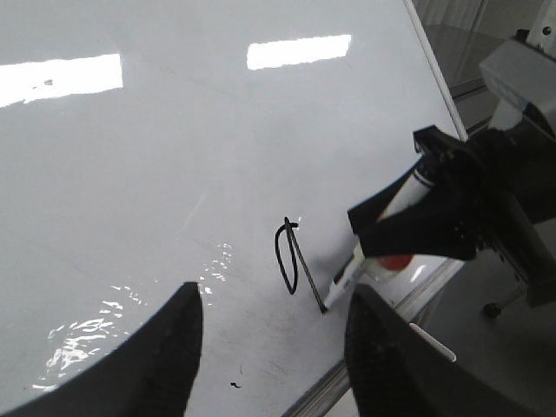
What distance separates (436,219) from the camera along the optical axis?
10.94 inches

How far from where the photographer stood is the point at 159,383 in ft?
0.240

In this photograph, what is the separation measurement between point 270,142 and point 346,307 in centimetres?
14.9

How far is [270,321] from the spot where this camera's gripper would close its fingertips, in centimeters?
19.1

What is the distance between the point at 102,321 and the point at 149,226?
5.8 centimetres

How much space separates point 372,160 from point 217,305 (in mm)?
230

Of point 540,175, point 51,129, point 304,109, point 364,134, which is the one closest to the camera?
point 51,129

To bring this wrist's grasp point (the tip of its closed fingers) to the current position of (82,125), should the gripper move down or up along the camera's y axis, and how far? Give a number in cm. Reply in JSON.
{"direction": "up", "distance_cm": 7.0}

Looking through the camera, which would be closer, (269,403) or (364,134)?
(269,403)

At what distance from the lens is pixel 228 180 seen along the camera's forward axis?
0.304 meters

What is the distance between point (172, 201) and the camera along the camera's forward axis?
0.887ft

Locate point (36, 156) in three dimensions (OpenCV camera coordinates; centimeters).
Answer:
(-12.5, -1.8, 22.4)

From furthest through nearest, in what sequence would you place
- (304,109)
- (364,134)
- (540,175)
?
1. (364,134)
2. (304,109)
3. (540,175)

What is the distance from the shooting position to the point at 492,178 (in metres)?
0.274

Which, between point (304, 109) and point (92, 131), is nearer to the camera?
point (92, 131)

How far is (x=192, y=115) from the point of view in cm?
29.6

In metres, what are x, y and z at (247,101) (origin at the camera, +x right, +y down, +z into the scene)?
(-0.025, -0.070, 0.334)

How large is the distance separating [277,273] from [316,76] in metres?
0.193

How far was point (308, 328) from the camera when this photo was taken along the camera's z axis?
0.321 metres

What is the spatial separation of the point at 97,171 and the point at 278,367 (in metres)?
0.173

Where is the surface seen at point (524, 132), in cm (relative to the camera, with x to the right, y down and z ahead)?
(15.5, -3.7, 27.3)

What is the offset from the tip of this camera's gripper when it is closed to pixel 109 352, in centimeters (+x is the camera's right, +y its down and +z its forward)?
(-8.8, 5.1, 10.9)

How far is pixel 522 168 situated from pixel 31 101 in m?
0.284

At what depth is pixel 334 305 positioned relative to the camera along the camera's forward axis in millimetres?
347

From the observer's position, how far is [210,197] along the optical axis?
291 mm

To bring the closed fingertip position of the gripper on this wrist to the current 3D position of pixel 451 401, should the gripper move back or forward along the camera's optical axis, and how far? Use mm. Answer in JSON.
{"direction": "back", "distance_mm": 52}
